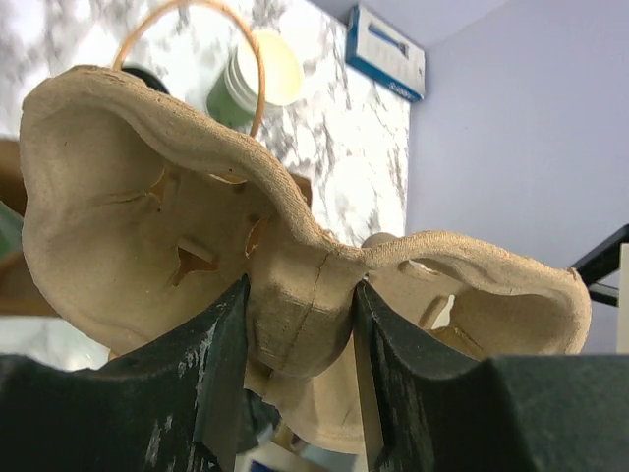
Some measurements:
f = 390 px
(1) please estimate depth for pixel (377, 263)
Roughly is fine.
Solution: From the lens, pixel (377, 263) is about 5 inches away.
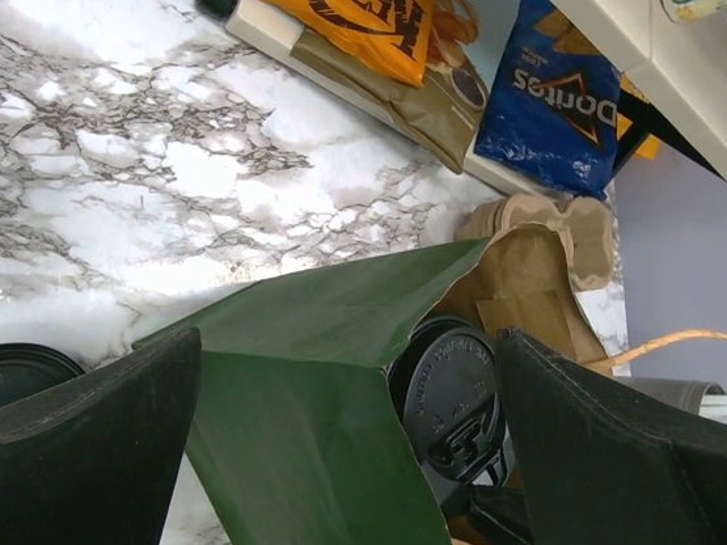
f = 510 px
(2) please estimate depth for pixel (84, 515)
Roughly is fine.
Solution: From the lens, pixel (84, 515) is about 3 inches away.
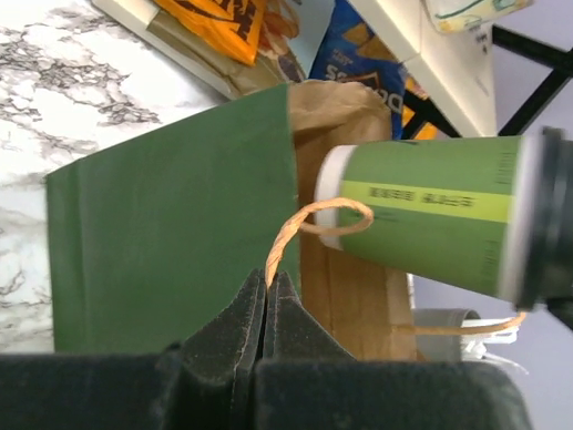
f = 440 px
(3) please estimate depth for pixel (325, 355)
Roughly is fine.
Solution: From the lens, pixel (325, 355) is about 3 inches away.
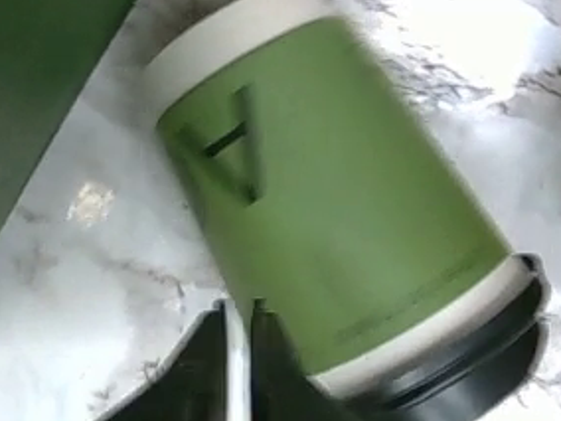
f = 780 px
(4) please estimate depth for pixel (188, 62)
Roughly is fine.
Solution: From the lens, pixel (188, 62) is about 8 inches away.
